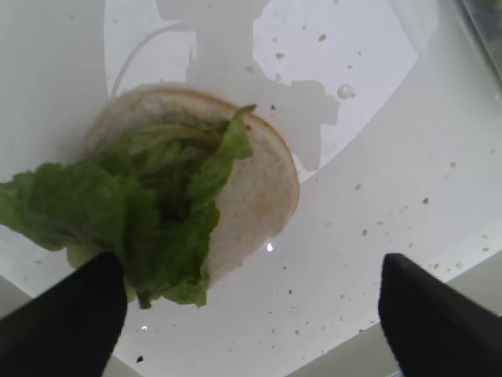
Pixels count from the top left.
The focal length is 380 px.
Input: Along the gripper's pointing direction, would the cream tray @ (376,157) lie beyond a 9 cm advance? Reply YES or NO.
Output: NO
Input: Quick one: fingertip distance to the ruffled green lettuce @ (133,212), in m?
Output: about 0.042 m
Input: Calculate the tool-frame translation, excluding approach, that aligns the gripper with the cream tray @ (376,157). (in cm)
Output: right by 5.4 cm / up by 2.1 cm
